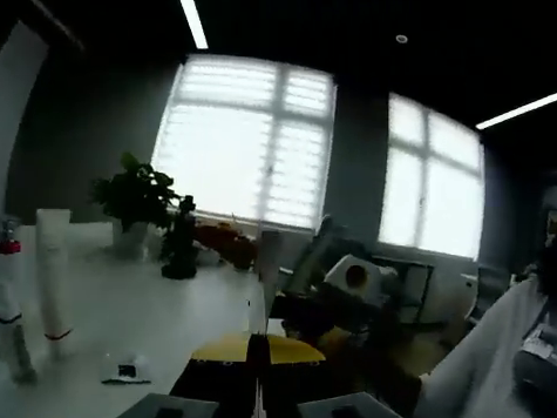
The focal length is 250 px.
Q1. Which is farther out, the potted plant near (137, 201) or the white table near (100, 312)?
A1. Farther: the potted plant

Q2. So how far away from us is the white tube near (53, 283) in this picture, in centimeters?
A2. The depth is 18.0 cm.

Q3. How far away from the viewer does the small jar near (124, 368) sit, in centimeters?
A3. That's 21.5 cm.

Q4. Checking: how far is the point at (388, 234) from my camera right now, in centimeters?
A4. Depth: 242.8 cm.

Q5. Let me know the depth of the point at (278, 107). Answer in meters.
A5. 2.378 m or so.

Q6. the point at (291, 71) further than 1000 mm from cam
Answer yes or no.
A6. yes

